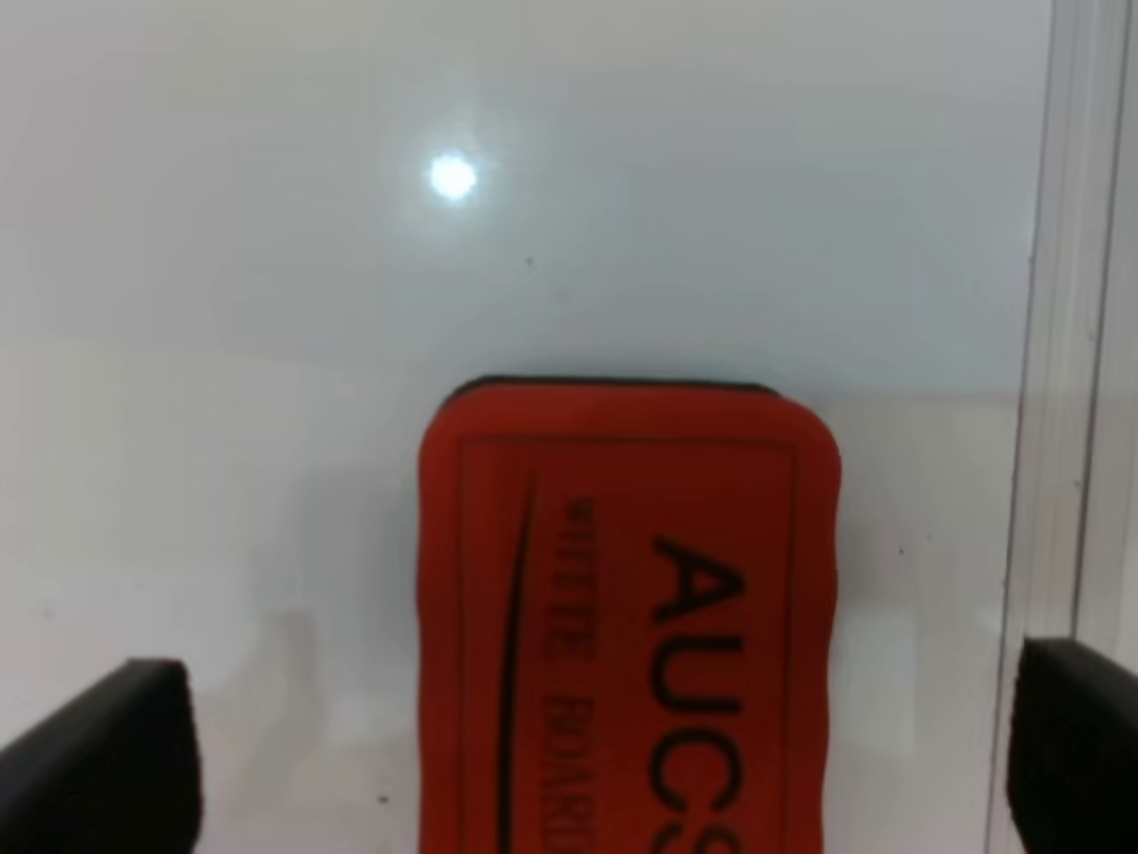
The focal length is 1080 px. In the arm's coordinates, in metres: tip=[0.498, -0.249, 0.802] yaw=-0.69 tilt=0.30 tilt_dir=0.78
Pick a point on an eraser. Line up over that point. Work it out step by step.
Eraser: pixel (626, 614)
Where the gripper would land: (574, 609)
Offset right in the image ≈ 0.008 m
Offset up in the image ≈ 0.000 m
Image right, in the arm's axes = (cos(yaw), sin(yaw)) = (cos(-0.69), sin(-0.69)) = (0.771, -0.637)
Image up, in the arm's axes = (-sin(yaw), cos(yaw)) = (0.637, 0.771)
Move = offset right × image right + offset up × image up = 0.008 × (0.771, -0.637) + 0.000 × (0.637, 0.771) = (0.006, -0.005) m
Target = tip + move = (0.498, -0.249) + (0.006, -0.005) = (0.504, -0.254) m
Distance to move = √(0.006² + (-0.005)²) = 0.008 m
Lined up before moving (within 0.02 m)? 0.008 < 0.02, so yes
